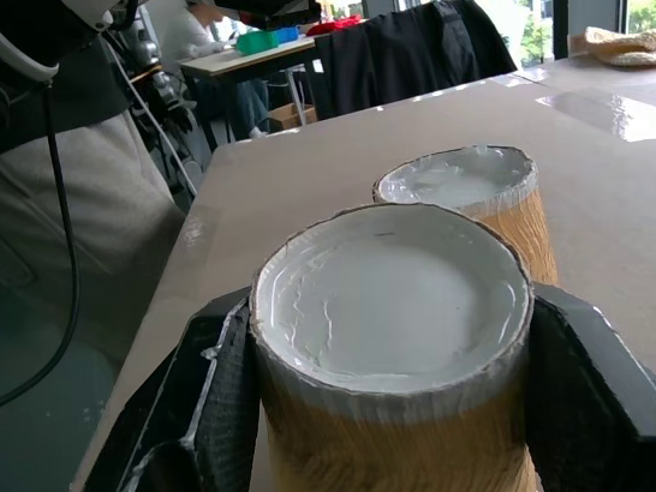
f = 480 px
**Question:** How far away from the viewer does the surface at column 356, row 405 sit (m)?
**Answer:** Estimated at 0.068 m.

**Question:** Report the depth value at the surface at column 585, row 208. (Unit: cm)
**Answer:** 28.1 cm.

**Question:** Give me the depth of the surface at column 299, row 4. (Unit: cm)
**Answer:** About 25.0 cm.

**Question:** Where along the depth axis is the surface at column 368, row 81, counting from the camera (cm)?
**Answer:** That's 97.3 cm.

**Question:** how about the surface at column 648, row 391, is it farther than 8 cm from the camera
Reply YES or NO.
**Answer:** NO

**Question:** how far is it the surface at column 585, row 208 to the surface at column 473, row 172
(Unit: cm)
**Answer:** Around 16.1 cm, point to point.

